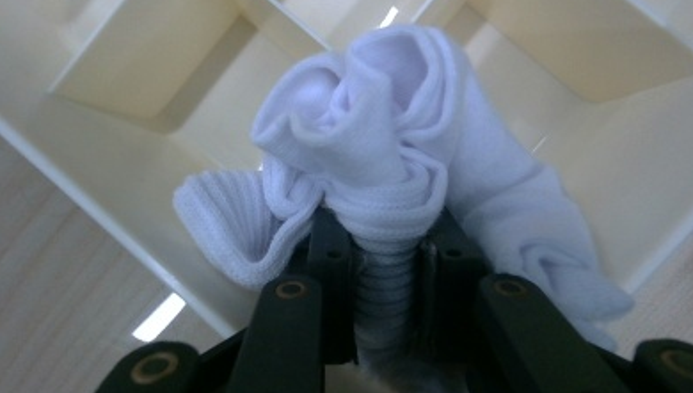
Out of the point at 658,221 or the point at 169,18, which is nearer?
the point at 658,221

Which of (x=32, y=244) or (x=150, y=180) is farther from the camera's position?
(x=32, y=244)

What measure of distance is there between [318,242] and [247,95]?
0.295 ft

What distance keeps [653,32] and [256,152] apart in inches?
4.98

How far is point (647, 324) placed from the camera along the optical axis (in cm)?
14.5

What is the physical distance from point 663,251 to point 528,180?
0.029 m

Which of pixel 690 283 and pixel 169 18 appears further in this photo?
pixel 690 283

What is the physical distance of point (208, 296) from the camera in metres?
0.077

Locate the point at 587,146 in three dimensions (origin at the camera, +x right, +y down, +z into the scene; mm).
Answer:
(78, -16, 124)

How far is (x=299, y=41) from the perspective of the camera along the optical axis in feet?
0.382

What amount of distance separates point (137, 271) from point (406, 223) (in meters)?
0.123

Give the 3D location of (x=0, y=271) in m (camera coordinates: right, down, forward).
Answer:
(-0.143, 0.031, 0.158)

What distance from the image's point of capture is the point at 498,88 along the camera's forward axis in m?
0.144

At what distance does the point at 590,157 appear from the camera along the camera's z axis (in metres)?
0.117

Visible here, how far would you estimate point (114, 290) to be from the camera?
0.509ft

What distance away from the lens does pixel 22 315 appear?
6.19 inches

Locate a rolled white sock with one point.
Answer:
(388, 137)

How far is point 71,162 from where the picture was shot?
8.2 cm
